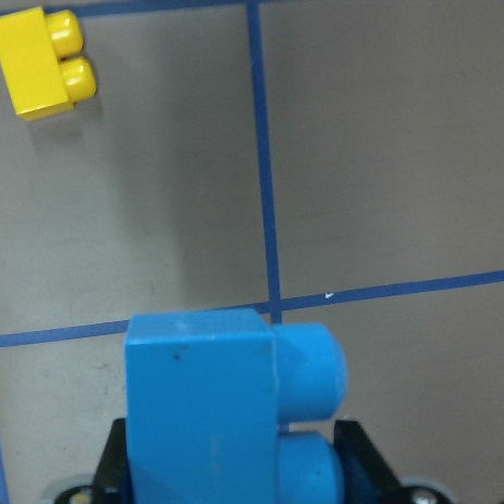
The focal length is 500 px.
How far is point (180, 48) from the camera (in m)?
0.381
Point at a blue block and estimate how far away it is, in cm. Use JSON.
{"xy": [206, 415], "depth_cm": 12.1}
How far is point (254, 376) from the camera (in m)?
0.120
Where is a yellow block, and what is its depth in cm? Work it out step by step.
Location: (39, 64)
Endpoints: (2, 73), (82, 49)
Span in pixels = sqrt((82 - 2)^2 + (73 - 49)^2) = 84 px
Physical span ≈ 5.8 cm
Distance from the camera = focal length * physical span / span in pixels = 500 * 5.8 / 84 = 34.5 cm
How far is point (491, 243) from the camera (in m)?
0.428
